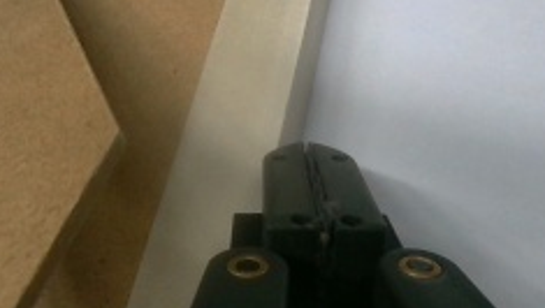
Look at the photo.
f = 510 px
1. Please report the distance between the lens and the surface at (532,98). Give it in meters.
0.146 m
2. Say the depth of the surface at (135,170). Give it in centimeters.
14.9 cm
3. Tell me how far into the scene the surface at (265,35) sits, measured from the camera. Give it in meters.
0.159 m
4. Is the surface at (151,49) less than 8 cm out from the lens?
no
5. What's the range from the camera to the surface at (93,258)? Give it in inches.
5.2 in
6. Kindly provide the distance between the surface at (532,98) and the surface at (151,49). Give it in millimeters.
121 mm
